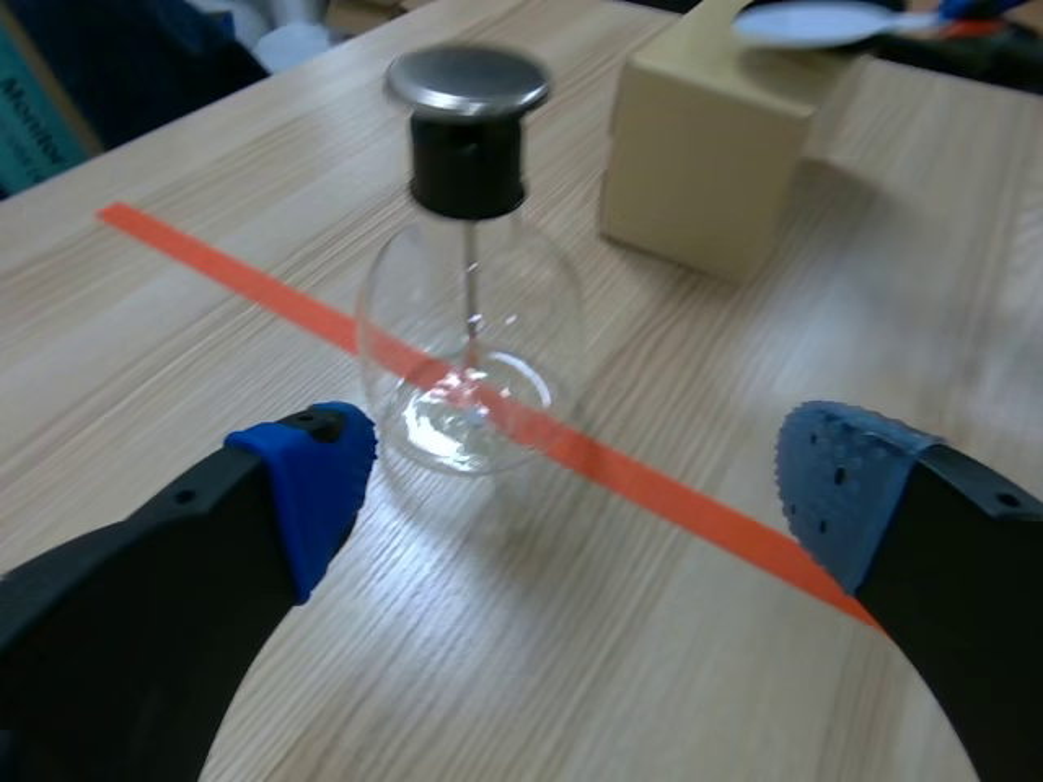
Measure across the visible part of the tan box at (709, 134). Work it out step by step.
Actual size ≈ 9.7 cm
Endpoints: (619, 87), (789, 176)
Size in pixels = √((789 − 619)² + (176 − 87)²) = 192 px
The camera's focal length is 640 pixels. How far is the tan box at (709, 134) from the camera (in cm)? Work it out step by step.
Depth = focal length × actual size / size in pixels = 640 × 9.7 / 192 = 32.3 cm
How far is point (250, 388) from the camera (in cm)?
30.6
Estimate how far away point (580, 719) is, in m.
0.22
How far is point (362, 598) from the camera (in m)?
0.24
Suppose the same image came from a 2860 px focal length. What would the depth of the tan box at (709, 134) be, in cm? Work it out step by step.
Depth = focal length × actual size / size in pixels = 2860 × 9.7 / 192 = 144.5 cm
